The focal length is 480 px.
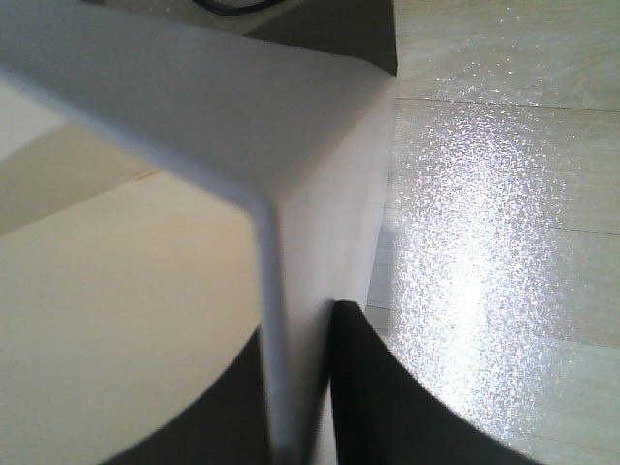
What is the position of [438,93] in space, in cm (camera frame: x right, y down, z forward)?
(14.8, -14.3, 56.0)

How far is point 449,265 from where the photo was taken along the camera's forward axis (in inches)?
23.01

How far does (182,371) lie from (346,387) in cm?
21.4

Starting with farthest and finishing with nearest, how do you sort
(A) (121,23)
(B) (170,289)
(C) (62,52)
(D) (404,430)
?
(B) (170,289), (A) (121,23), (C) (62,52), (D) (404,430)

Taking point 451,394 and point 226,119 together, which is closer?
point 226,119

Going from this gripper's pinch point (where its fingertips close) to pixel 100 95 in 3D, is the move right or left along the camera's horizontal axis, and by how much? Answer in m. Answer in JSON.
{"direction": "left", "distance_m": 0.032}

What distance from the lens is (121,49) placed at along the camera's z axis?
3.84 inches

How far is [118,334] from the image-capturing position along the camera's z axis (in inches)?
11.54

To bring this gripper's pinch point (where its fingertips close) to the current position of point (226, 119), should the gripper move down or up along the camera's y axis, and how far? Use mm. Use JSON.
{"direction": "up", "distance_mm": 46}

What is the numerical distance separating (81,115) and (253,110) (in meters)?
0.030

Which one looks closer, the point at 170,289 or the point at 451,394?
the point at 170,289

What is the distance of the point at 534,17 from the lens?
1.719 ft

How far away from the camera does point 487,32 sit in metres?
0.537

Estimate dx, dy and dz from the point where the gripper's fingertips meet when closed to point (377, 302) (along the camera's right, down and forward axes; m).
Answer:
(0.085, 0.080, 0.493)

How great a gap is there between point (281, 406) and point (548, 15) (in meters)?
0.569

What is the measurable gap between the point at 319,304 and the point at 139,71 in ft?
0.188

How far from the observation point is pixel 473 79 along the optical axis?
21.60 inches

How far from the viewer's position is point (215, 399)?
0.079 metres

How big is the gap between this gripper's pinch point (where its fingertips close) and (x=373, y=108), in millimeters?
66

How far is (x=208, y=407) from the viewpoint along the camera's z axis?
76mm

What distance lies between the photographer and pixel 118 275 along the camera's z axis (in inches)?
13.57

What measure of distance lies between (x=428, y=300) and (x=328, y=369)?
1.667ft

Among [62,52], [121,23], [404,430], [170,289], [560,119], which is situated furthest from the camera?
[560,119]

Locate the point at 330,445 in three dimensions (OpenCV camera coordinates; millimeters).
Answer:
(6, 65, 138)

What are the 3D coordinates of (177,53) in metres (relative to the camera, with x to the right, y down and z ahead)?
(-0.029, -0.035, 0.105)

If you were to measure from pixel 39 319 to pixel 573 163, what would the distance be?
0.527m

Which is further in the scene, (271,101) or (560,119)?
(560,119)
